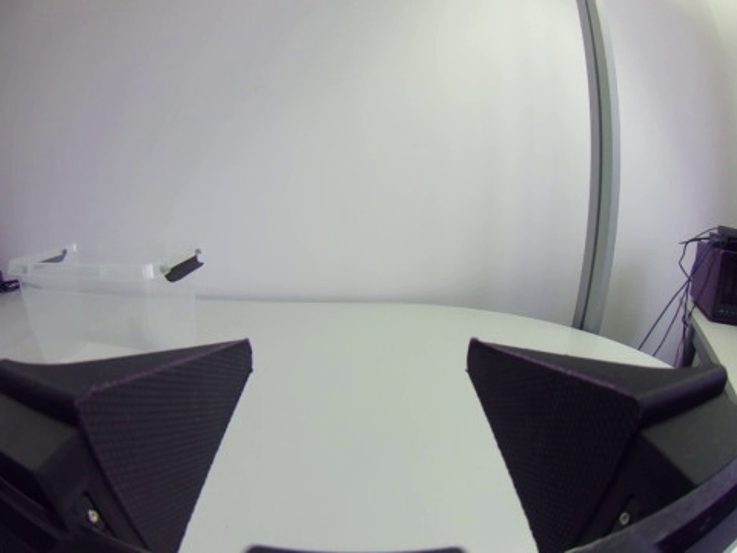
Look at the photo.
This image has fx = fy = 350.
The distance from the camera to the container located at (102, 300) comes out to 32 centimetres.
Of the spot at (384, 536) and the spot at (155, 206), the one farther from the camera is the spot at (155, 206).
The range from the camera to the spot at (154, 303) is 35 centimetres.
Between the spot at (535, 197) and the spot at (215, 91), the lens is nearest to the spot at (215, 91).
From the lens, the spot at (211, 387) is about 8 centimetres away.
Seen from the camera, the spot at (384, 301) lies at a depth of 84 centimetres.
